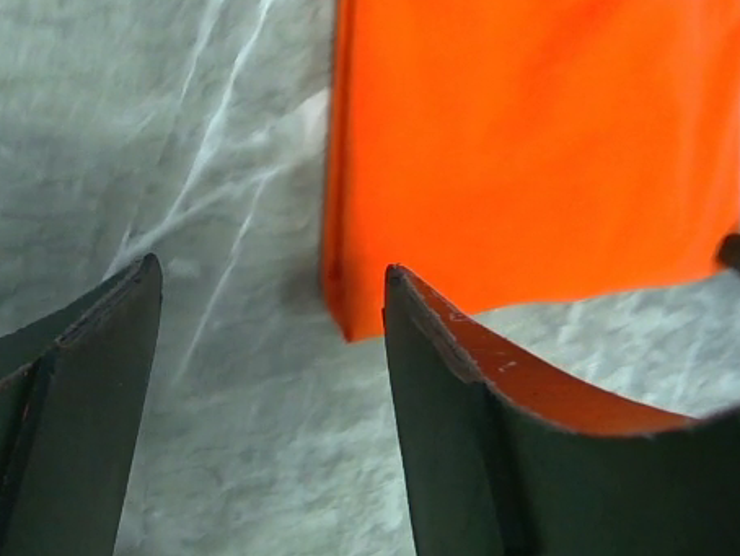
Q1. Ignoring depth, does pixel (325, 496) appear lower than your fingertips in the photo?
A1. Yes

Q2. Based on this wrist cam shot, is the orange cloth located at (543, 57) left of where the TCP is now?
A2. No

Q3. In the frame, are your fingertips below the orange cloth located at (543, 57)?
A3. Yes

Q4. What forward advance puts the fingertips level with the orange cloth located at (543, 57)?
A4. 9.3 cm

